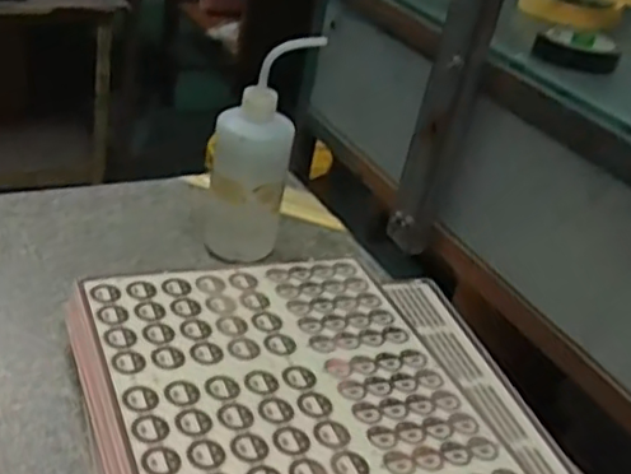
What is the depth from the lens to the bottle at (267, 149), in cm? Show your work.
Edge pixels: (284, 41), (227, 262)
Real size across the line of sight: about 21.5 cm
Size in pixels = sqrt((284 - 227)^2 + (262 - 41)^2) = 228 px
Focal length: about 780 px
Distance from the camera = focal length * real size / size in pixels = 780 * 21.5 / 228 = 73.6 cm
